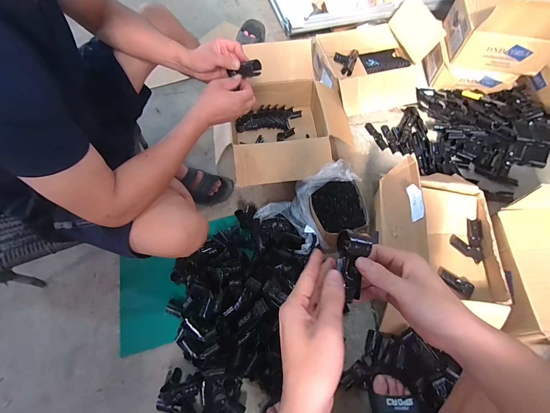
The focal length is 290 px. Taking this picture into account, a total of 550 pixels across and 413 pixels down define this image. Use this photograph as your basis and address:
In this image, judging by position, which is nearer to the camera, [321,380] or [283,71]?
[321,380]

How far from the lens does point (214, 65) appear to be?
2.085 ft

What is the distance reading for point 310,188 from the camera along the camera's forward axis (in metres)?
0.873

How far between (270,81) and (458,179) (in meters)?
0.715

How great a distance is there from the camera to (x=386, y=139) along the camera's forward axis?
107.0cm

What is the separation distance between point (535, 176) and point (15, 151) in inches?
54.40

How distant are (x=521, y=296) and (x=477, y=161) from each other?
1.592 feet

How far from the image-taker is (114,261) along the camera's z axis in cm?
87.4

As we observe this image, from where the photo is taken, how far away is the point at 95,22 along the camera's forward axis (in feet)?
2.081

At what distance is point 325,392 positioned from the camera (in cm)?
26.5

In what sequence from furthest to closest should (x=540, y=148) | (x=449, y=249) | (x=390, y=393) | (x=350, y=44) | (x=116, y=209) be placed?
1. (x=350, y=44)
2. (x=540, y=148)
3. (x=449, y=249)
4. (x=390, y=393)
5. (x=116, y=209)

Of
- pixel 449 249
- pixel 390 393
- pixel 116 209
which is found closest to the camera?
pixel 116 209

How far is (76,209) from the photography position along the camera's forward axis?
0.492 m

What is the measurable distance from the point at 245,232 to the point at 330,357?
0.639 metres

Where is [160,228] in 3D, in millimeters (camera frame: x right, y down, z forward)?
(-216, 41, 550)

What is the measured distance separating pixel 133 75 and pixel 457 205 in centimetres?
94.5

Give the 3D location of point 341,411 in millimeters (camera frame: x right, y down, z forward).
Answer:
(152, 466, 677)

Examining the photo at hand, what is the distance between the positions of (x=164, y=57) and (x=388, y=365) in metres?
0.900

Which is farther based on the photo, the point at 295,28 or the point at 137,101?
the point at 295,28

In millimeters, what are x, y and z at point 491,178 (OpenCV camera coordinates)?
(724, -94, 963)

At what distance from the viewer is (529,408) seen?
291mm

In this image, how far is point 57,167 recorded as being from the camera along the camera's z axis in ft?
1.469
